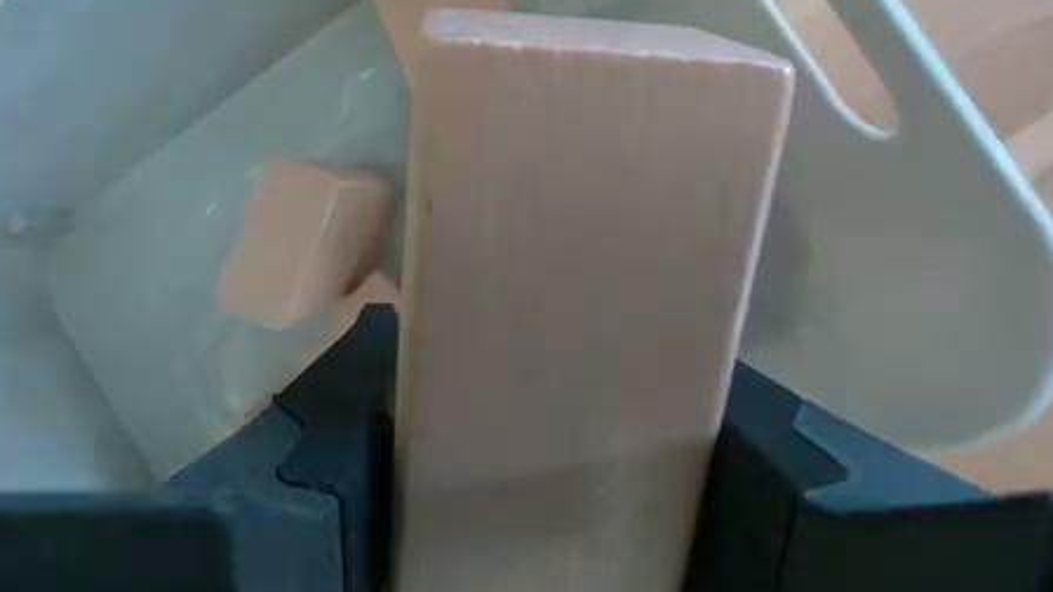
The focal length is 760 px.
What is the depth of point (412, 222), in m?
0.07
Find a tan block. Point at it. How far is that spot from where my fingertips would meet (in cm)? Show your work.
Where the fingertips would meet: at (509, 350), depth ≈ 11.0 cm
Tan block: at (574, 283), depth ≈ 7.0 cm
Ahead = object depth − fingertip depth = 7.0 − 11.0 = -4.0 cm
Right of the fingertips ≈ 0.2 cm
Down from the fingertips ≈ -1.3 cm
Total distance = √(ahead² + right² + down²) = √((-4.0)² + 0.2² + (-1.3)²) = 4.2 cm
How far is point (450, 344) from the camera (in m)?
0.07
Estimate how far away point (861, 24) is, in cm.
10.6
